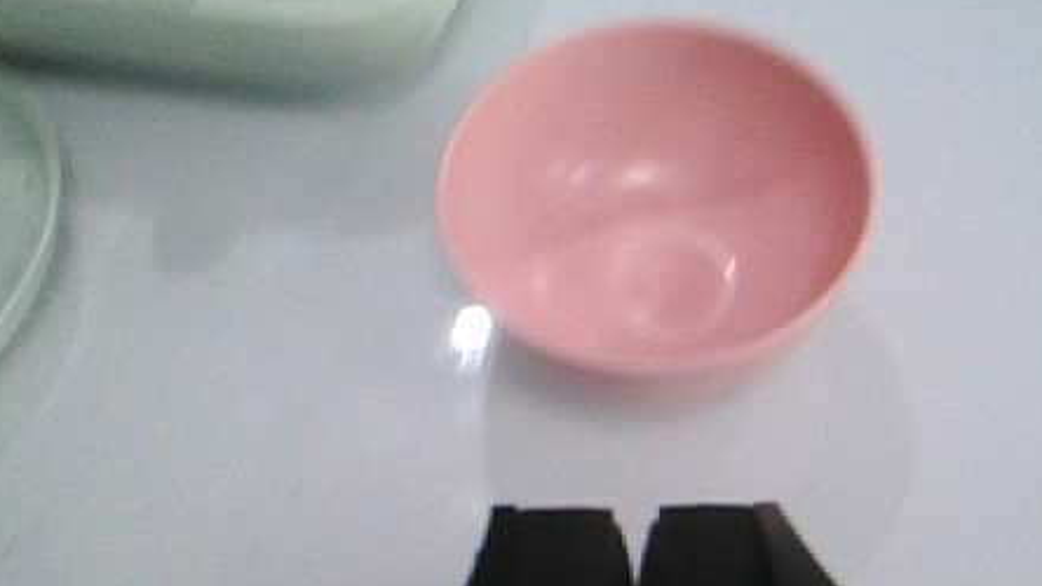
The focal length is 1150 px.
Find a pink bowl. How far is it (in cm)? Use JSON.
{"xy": [655, 191], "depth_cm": 41.0}
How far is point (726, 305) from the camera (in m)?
0.389
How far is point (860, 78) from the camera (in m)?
0.459
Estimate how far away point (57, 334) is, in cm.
39.3
